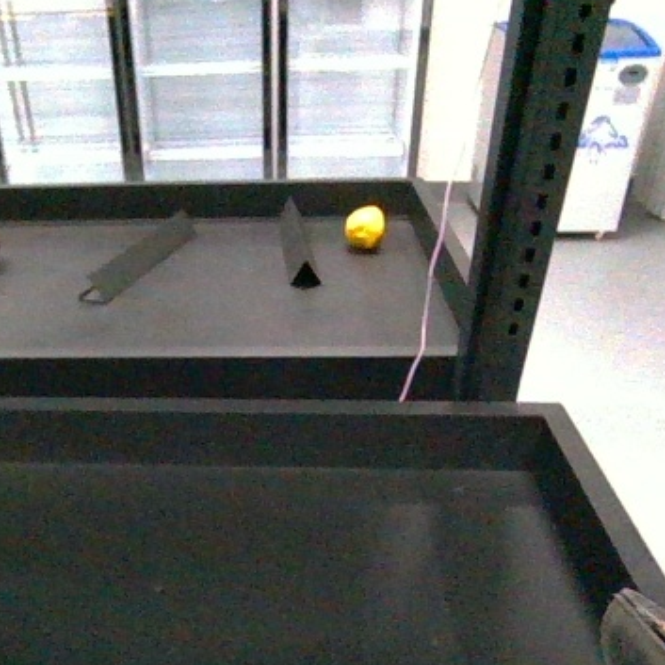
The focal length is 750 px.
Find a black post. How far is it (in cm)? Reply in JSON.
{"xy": [558, 21], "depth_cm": 57.5}
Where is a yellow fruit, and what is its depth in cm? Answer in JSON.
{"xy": [366, 221], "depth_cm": 128.6}
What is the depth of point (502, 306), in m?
0.720
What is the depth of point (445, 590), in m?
0.643
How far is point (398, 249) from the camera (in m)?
1.297
